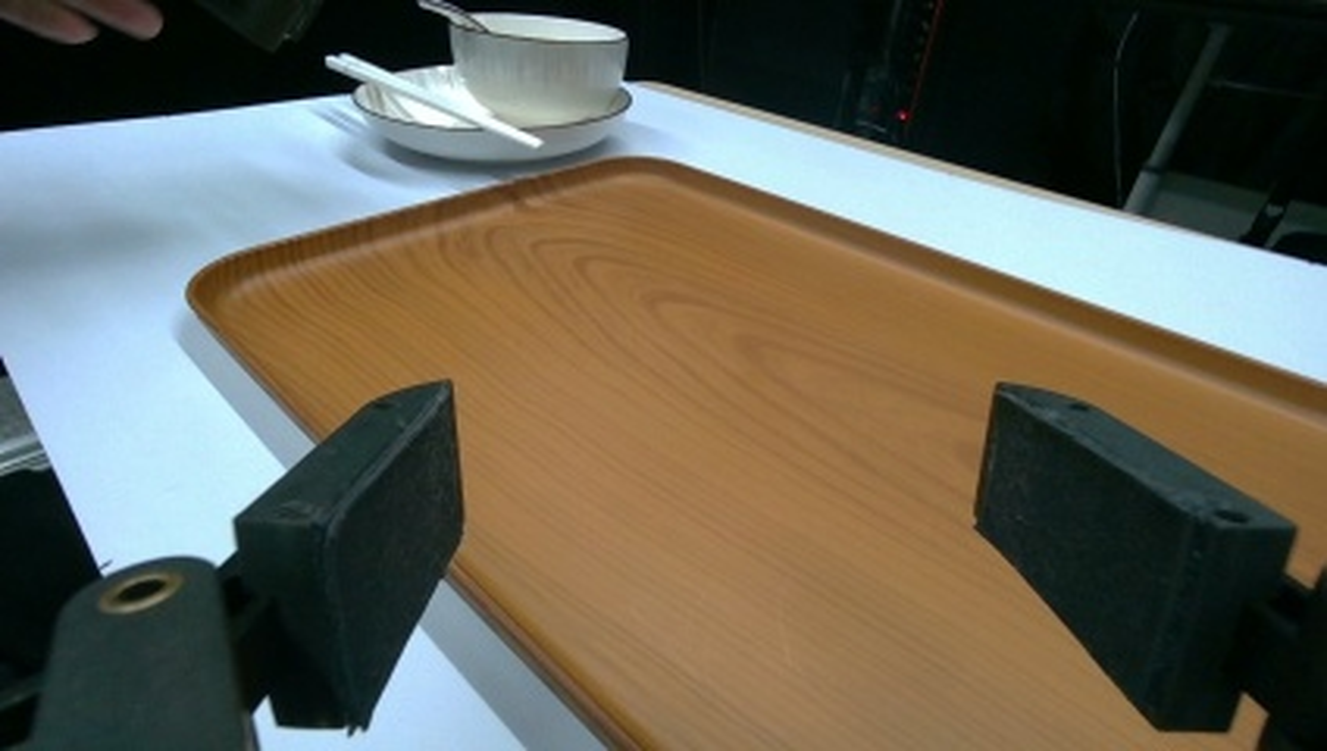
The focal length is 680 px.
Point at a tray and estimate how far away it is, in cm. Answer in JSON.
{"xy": [724, 361], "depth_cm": 25.0}
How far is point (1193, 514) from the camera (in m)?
0.065
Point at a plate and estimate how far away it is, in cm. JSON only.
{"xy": [445, 139], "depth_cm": 38.7}
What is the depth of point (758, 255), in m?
0.330
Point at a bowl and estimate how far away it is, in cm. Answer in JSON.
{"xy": [539, 67], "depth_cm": 40.5}
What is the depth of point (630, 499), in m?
0.190
